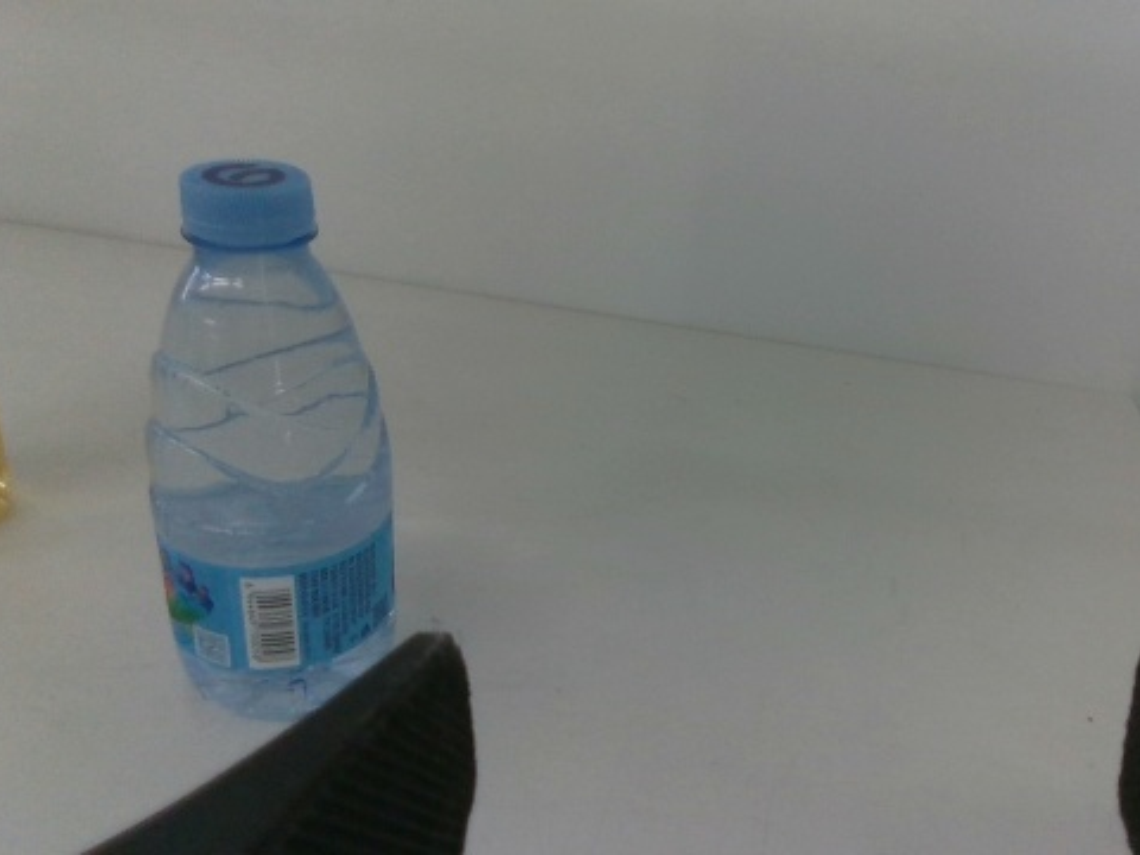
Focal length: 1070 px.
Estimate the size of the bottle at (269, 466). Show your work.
Real size ≈ 16.7 cm
Endpoints: (262, 163), (276, 719)
Size in the image = √((276 - 262)² + (719 - 163)²) = 556 px
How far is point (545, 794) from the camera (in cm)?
32.5
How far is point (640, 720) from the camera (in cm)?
35.8
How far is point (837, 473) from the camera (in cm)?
52.5
